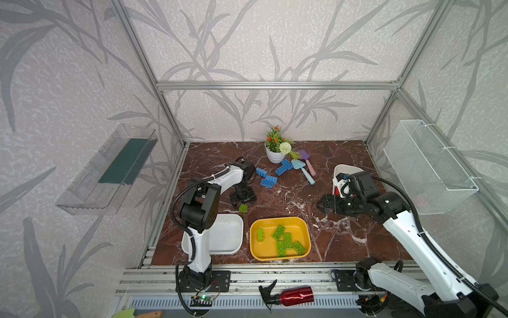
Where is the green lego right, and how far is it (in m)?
(277, 233), 0.851 m
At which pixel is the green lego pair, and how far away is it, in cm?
(298, 246), 81.5 cm
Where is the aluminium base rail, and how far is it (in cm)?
(245, 280), 76.5 cm
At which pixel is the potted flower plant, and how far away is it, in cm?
(277, 148), 101.3 cm
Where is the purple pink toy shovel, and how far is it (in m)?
(304, 155), 1.162 m
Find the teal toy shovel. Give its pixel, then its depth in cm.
(297, 164), 109.7 cm
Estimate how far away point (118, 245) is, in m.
0.75
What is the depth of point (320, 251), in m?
0.82
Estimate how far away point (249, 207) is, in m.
0.95
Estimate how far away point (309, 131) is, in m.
1.22
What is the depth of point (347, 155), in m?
1.17
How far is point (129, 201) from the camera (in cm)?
80.9
